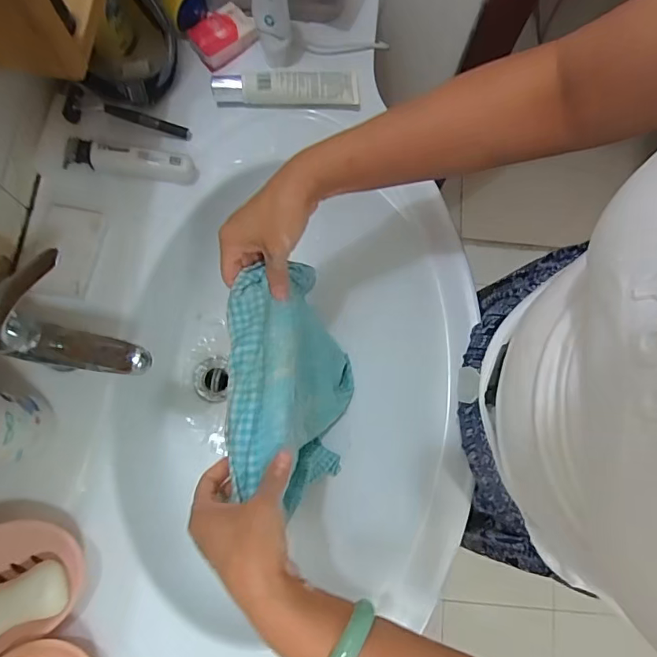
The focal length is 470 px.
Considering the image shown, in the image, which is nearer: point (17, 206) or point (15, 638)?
point (15, 638)

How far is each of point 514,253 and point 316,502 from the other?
1.16 metres

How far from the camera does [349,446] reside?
607 mm

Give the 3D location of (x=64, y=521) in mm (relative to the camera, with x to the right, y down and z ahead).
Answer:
(-268, 197, 479)

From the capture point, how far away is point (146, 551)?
0.51 meters

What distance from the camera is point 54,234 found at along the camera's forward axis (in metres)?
0.54

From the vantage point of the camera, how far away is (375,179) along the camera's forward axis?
402 mm

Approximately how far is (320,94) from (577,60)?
1.121 feet

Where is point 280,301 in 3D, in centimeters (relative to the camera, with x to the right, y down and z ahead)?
(-4.6, -2.6, 45.9)

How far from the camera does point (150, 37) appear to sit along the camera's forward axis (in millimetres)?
624

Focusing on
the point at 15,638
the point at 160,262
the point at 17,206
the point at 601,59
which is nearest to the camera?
the point at 601,59

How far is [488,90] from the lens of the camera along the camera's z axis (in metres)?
0.36

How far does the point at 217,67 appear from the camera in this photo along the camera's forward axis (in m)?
0.61

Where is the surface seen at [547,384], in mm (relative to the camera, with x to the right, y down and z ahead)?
(151, 39, 324)

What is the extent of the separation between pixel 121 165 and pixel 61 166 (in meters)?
0.07

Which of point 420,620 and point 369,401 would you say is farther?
point 369,401

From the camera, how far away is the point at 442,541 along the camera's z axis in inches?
19.91

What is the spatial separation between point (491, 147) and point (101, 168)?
1.434ft

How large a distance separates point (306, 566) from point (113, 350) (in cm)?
32.0

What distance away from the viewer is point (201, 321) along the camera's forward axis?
0.66 meters

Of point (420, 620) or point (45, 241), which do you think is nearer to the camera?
point (420, 620)

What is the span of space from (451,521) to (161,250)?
0.48 meters

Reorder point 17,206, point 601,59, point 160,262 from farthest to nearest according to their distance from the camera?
point 160,262 > point 17,206 > point 601,59
